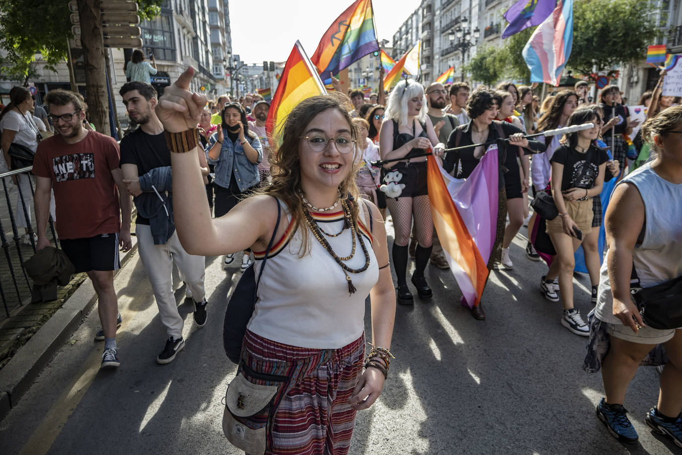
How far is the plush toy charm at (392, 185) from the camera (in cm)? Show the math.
Edges: (400, 172), (386, 195)
Physical size ~ 26.9 cm
Size in the image = sqrt((400 - 386)**2 + (195 - 172)**2) = 27 px
Focal length ~ 460 px
Distance = focal length * physical size / size in the image = 460 * 26.9 / 27 = 458.3 cm
